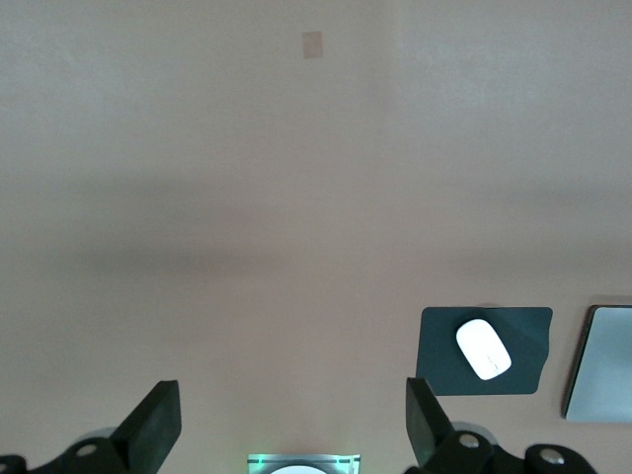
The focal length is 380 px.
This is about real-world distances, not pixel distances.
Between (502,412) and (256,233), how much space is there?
513 mm

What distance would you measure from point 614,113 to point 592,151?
5.2cm

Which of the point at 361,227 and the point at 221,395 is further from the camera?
the point at 221,395

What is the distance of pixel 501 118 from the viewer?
49.8cm

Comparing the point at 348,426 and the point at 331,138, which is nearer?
the point at 331,138

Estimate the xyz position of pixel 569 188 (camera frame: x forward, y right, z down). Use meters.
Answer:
(0.529, 0.349, -0.074)

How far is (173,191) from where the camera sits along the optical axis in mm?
515

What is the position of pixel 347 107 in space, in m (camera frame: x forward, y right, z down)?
(0.489, 0.036, -0.172)

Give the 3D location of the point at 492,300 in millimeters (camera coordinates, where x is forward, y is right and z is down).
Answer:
(579, 263, 90)

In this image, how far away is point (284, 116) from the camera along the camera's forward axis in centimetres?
49.0

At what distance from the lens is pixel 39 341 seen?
579mm

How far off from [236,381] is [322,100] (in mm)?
446

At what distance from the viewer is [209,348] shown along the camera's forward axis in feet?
1.94

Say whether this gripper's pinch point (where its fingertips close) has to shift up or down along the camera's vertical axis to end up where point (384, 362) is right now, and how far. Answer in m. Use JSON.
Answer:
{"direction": "down", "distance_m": 0.132}

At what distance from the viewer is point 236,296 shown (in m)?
0.57

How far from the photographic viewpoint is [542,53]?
18.70 inches

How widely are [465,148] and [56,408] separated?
0.75 meters

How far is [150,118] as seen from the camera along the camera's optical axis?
48.6 centimetres

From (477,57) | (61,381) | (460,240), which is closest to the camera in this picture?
(477,57)

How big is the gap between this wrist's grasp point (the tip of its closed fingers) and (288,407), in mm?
515

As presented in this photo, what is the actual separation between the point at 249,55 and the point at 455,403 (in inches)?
24.20

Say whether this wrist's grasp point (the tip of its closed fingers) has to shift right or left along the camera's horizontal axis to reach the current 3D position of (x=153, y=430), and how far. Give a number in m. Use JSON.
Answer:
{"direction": "left", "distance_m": 0.045}

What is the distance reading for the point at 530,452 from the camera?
0.10 m

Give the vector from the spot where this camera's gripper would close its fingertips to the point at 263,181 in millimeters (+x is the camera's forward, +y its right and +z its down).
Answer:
(351, -65, -143)

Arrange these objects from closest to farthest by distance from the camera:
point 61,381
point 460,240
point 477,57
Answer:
point 477,57
point 460,240
point 61,381

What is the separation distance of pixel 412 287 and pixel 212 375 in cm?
34.3

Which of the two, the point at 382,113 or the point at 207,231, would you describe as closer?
the point at 382,113
